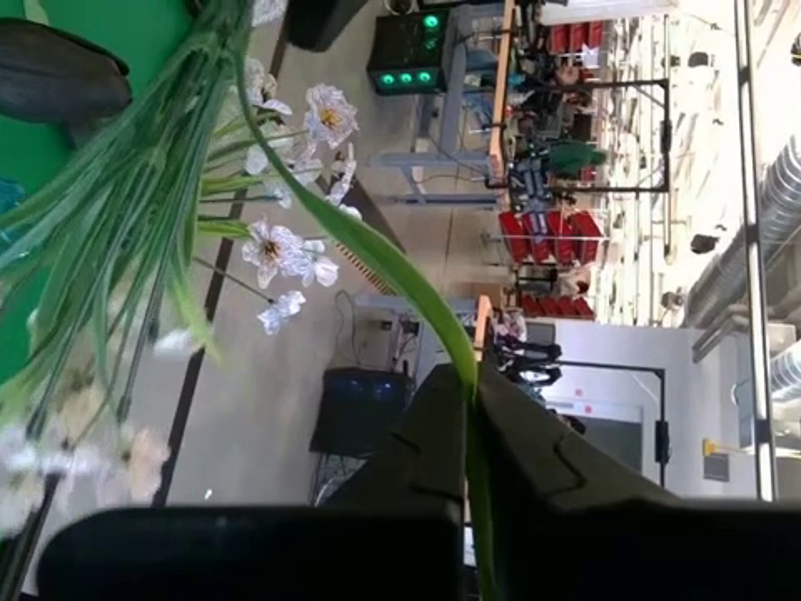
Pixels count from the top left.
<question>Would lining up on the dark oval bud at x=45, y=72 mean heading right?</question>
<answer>no</answer>
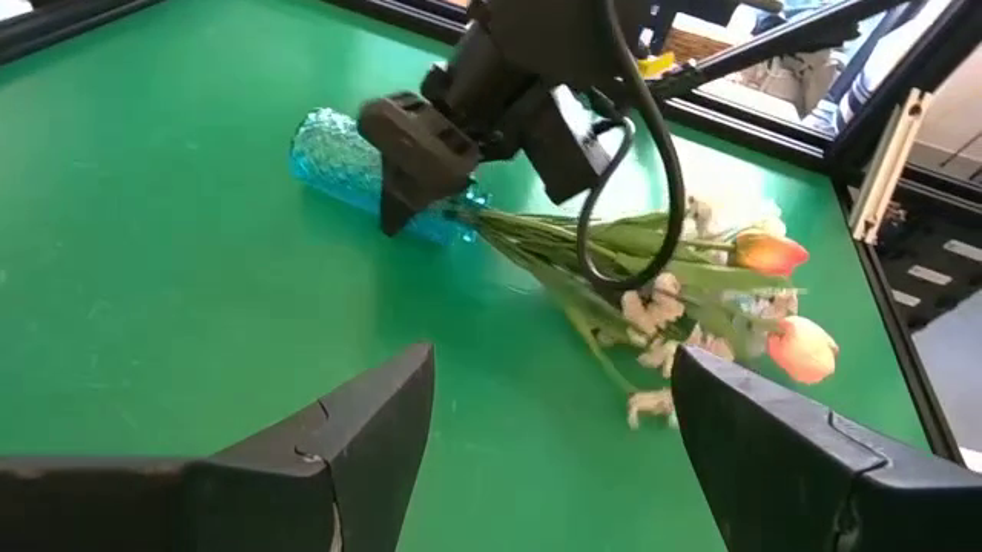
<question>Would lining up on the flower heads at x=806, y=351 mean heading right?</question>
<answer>yes</answer>
